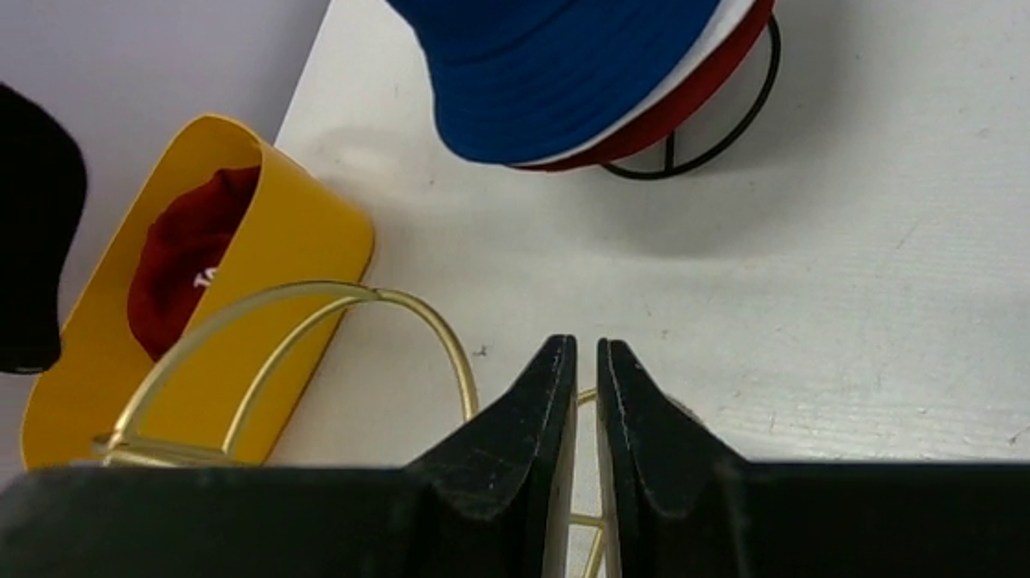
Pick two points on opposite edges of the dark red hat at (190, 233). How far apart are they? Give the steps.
Physical size ~ 15.6 cm
Edges: (138, 338), (222, 170)
Apparent size = sqrt((222 - 138)**2 + (338 - 170)**2) = 188 px
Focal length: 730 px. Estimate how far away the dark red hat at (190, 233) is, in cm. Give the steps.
Depth = focal length * physical size / apparent size = 730 * 15.6 / 188 = 60.6 cm
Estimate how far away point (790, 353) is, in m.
0.358
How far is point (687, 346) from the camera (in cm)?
39.4
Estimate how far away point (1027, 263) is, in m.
0.310
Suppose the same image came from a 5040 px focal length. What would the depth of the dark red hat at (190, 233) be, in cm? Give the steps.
Depth = focal length * physical size / apparent size = 5040 * 15.6 / 188 = 418.2 cm
